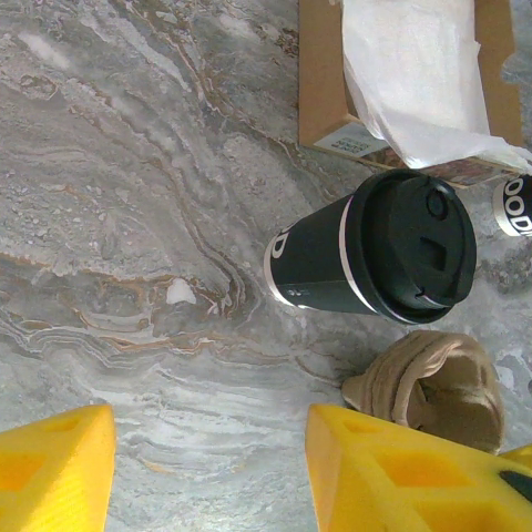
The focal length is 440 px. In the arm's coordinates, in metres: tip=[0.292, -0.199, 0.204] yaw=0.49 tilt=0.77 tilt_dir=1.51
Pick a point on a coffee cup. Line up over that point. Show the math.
Coffee cup: at (376, 249)
Where the gripper would land: (68, 379)
Offset right in the picture ≈ 0.132 m
Offset up in the picture ≈ 0.068 m
Picture right, in the arm's axes = (cos(yaw), sin(yaw)) = (cos(0.49), sin(0.49)) = (0.882, 0.471)
Picture up, in the arm's axes = (-sin(yaw), cos(yaw)) = (-0.471, 0.882)
Move = offset right × picture right + offset up × picture up = 0.132 × (0.882, 0.471) + 0.068 × (-0.471, 0.882) = (0.084, 0.122) m
Target = tip + move = (0.292, -0.199) + (0.084, 0.122) = (0.376, -0.077) m
Distance to move = √(0.084² + 0.122²) = 0.148 m
Lined up to begin with (within 0.02 m)? 0.148 ≥ 0.02, so no
